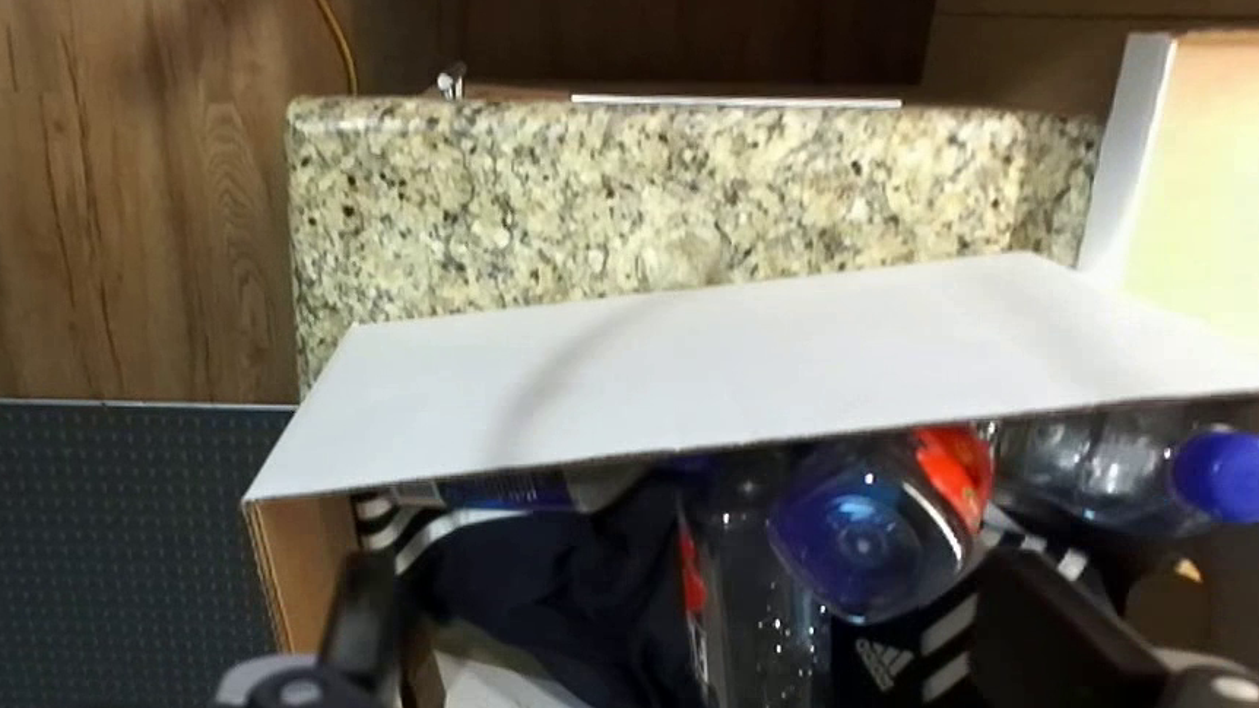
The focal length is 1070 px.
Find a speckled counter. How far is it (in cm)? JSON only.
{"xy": [691, 196], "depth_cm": 60.2}
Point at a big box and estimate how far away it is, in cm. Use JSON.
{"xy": [719, 384], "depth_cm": 43.9}
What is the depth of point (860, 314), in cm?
51.9
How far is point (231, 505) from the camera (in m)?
1.616
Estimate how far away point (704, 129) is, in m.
0.588
